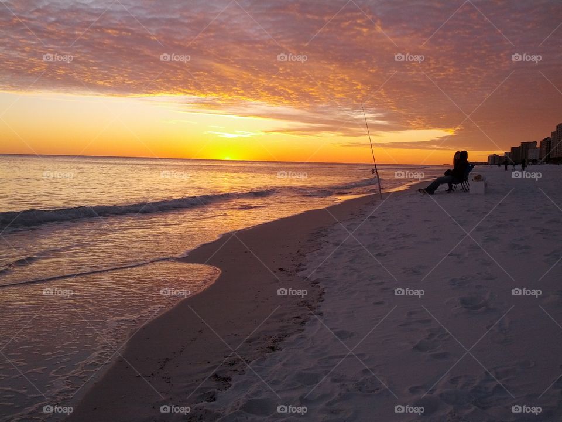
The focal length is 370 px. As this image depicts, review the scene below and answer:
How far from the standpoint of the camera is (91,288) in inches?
249

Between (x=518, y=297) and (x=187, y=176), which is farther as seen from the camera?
(x=187, y=176)

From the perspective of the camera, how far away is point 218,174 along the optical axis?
56594mm

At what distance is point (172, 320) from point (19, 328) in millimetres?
1900

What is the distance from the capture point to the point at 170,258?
8.48m

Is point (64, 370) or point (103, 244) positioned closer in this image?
point (64, 370)

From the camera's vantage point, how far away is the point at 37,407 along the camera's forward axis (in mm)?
3213

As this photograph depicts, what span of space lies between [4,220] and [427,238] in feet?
44.7

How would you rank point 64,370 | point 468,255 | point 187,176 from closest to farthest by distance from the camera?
point 64,370 → point 468,255 → point 187,176

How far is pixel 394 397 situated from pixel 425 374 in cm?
45

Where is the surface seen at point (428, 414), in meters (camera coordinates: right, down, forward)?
(1.08, 1.48, 2.74)

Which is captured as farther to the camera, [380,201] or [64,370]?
[380,201]

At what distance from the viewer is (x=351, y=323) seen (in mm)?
4402

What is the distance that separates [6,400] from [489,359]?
4307 millimetres

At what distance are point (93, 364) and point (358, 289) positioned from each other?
11.6 ft

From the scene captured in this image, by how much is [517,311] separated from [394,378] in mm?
1993

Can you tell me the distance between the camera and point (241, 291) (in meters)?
6.09

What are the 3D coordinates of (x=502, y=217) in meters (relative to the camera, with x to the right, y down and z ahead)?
(5.77, 0.16, 9.74)

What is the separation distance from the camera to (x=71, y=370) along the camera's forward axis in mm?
3775

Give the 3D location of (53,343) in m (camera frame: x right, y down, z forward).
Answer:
(-2.66, 1.54, 4.38)

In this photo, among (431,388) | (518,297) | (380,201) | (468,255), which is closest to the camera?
(431,388)

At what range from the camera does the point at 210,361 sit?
3.85m

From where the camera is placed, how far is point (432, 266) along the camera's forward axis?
6.08 m
